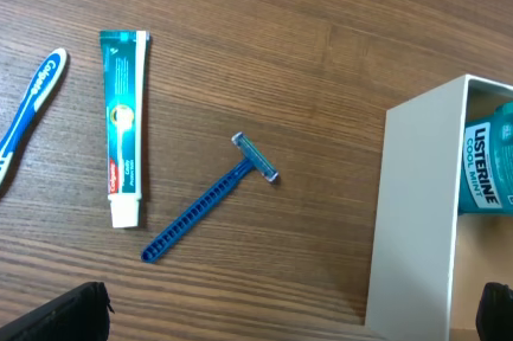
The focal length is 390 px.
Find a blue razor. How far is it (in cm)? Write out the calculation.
Position in the image: (254, 160)
Opposite edges: (150, 262), (259, 153)
Span in pixels = √((259 - 150)² + (262 - 153)²) = 154 px
Physical span ≈ 10.8 cm
Distance = focal length × physical span / span in pixels = 390 × 10.8 / 154 = 27.4 cm
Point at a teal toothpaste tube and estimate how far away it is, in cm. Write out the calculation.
Position in the image: (122, 42)
Opposite edges: (124, 31), (124, 226)
Span in pixels = 226 - 31 = 195 px
Physical span ≈ 14.1 cm
Distance = focal length × physical span / span in pixels = 390 × 14.1 / 195 = 28.2 cm
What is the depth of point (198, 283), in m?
0.28
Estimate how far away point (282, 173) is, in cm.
30.8
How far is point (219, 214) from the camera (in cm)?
29.1
